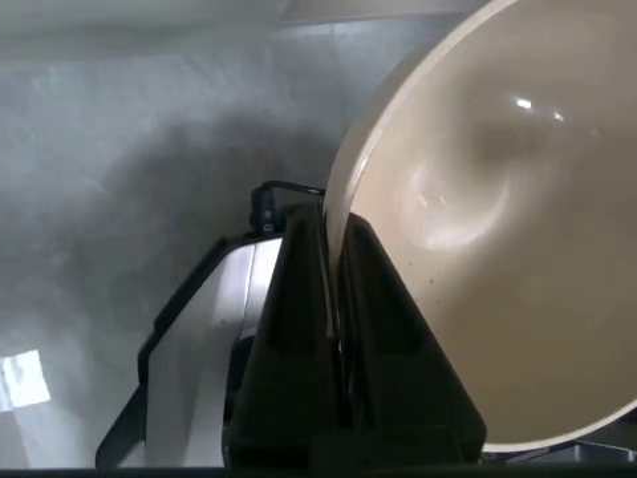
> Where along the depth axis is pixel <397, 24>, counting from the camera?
approximately 658 mm
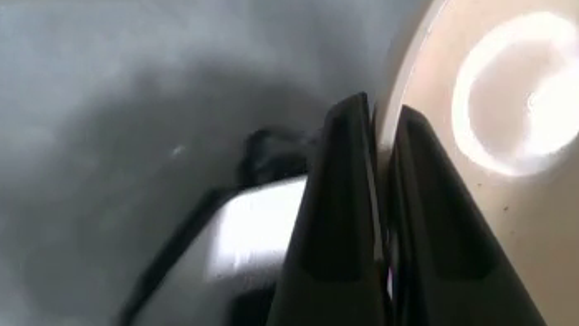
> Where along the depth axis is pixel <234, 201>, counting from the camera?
approximately 516 mm
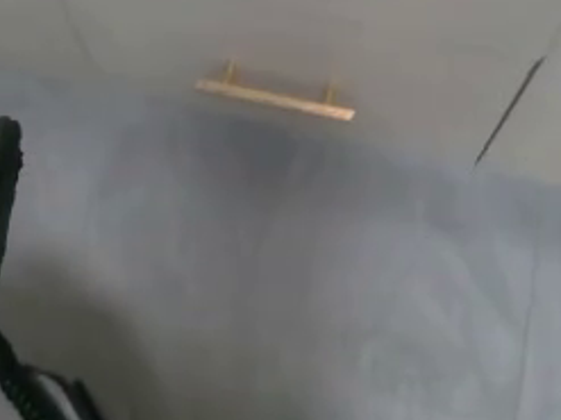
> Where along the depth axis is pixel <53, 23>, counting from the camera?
approximately 700 mm
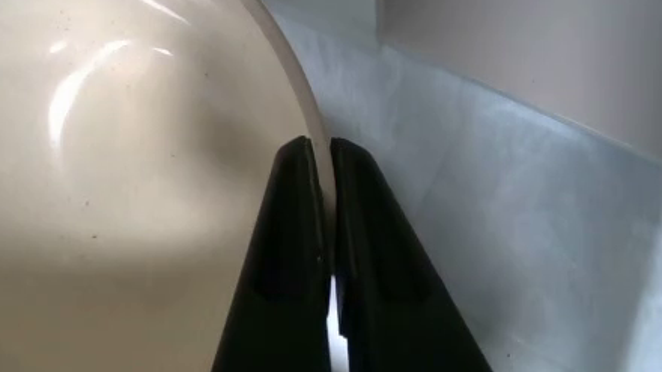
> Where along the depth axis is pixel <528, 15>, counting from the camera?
approximately 513 mm
